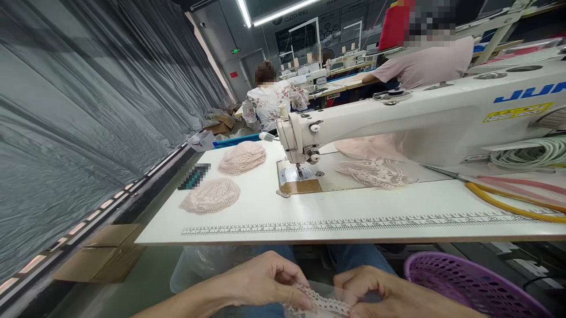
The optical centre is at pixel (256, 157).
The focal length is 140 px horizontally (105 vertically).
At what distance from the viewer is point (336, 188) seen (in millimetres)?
332

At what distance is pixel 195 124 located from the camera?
10.178 feet

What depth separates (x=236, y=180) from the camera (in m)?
0.451

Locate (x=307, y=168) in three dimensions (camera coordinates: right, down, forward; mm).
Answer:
(156, 46, 419)

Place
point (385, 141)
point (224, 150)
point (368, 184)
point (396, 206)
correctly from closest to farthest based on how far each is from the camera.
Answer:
point (396, 206)
point (368, 184)
point (385, 141)
point (224, 150)

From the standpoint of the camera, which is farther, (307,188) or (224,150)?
(224,150)

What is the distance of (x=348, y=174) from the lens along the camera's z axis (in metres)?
0.355

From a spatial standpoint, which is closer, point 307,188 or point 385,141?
point 307,188

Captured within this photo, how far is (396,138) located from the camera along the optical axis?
38.4 cm

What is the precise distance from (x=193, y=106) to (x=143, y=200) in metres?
2.525

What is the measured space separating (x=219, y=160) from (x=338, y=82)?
1553 millimetres

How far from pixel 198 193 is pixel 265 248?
30.3 cm

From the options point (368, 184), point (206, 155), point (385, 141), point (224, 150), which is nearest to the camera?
point (368, 184)

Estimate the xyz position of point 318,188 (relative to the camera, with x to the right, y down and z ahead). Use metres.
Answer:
(0.156, 0.106, 0.346)

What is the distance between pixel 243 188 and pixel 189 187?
9.19 inches

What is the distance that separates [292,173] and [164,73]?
3317 millimetres

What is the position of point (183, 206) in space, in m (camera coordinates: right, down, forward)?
(-0.218, 0.195, 0.413)

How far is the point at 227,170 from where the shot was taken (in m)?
0.512

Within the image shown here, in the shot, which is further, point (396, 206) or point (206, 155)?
point (206, 155)

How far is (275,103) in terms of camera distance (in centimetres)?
102.5

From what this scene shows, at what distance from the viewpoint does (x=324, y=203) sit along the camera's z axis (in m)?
0.304

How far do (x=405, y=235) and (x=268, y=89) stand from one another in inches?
46.58

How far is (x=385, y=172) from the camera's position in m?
0.315
